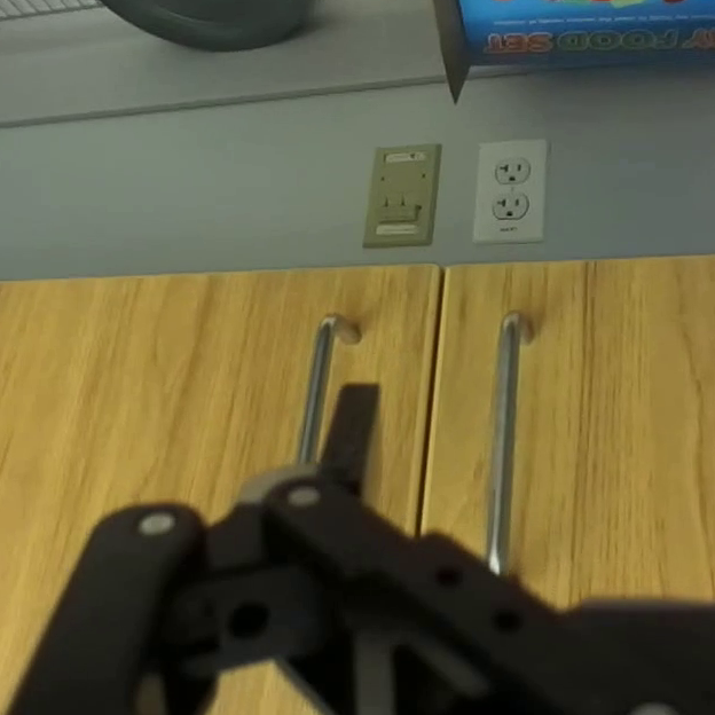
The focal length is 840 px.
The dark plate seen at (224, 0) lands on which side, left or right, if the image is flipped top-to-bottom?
left

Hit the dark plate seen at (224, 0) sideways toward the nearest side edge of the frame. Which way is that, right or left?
left

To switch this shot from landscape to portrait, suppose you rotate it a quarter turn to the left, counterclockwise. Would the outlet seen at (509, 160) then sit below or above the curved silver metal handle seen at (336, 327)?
above

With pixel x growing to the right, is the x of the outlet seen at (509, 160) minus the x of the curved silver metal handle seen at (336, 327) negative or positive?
positive

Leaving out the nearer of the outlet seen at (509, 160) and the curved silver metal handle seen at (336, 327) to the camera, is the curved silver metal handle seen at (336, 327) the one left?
no

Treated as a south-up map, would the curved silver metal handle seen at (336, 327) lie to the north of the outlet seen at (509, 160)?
yes

